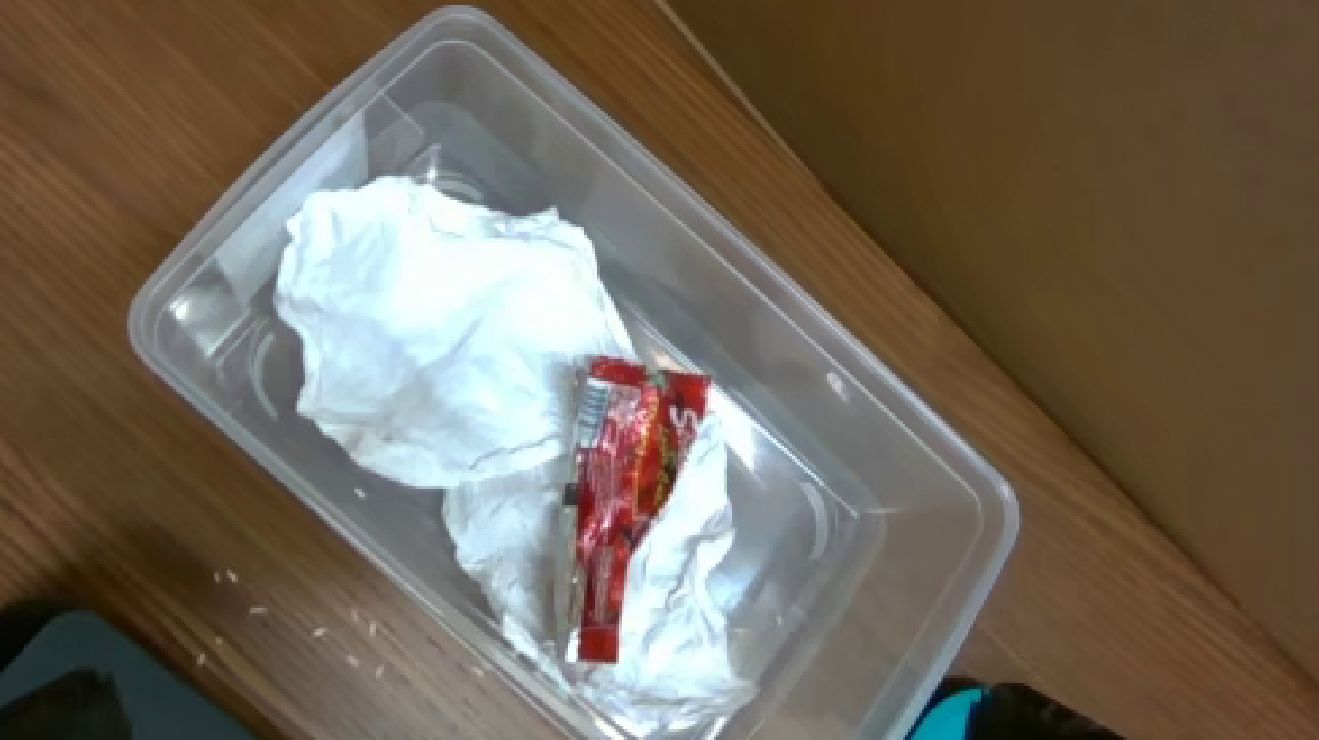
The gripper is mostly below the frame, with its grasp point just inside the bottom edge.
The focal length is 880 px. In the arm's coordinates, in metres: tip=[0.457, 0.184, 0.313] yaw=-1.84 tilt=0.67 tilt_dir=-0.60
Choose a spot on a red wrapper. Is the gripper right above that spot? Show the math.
Red wrapper: pixel (641, 406)
Spot straight below the gripper: (374, 595)
Offset right in the image ≈ 0.114 m
Offset up in the image ≈ 0.086 m
Image right, in the arm's axes = (cos(yaw), sin(yaw)) = (cos(-1.84), sin(-1.84)) = (-0.266, -0.964)
Image up, in the arm's axes = (-sin(yaw), cos(yaw)) = (0.964, -0.266)
Move = offset right * image right + offset up * image up = 0.114 * (-0.266, -0.964) + 0.086 * (0.964, -0.266) = (0.053, -0.133) m
Target = tip + move = (0.457, 0.184) + (0.053, -0.133) = (0.510, 0.051) m
Length of the move = sqrt(0.053^2 + (-0.133)^2) = 0.143 m
Lined up (within 0.02 m)? 0.143 >= 0.02, so no
